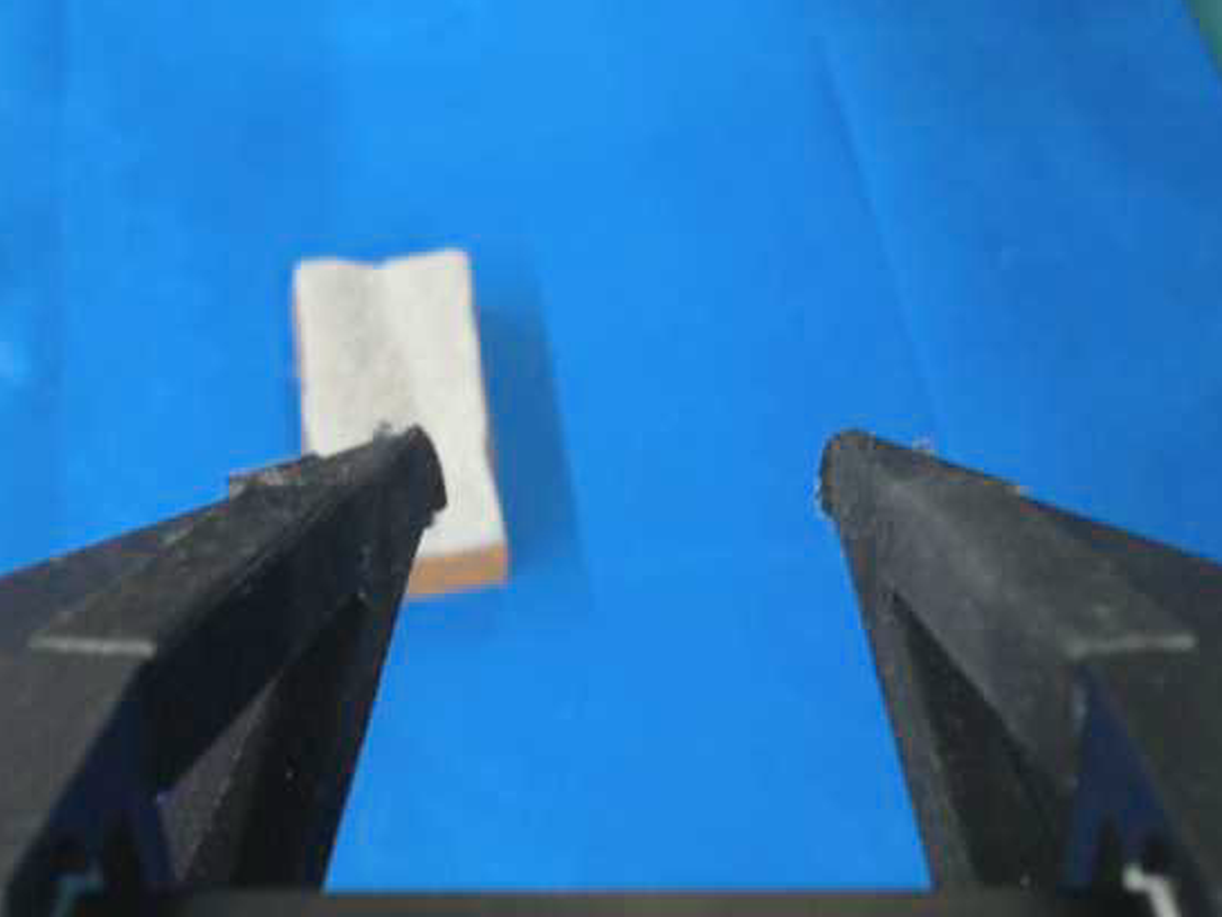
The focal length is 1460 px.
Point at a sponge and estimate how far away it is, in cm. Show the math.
Pixel: (387, 344)
Opposite edges: (303, 436), (486, 411)
Size in the image = √((486 - 303)² + (436 - 411)²) = 185 px
Actual size ≈ 5.4 cm
Distance = focal length × actual size / size in the image = 1460 × 5.4 / 185 = 42.6 cm
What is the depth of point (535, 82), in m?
0.541
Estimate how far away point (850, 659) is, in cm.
43.0
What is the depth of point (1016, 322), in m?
0.502
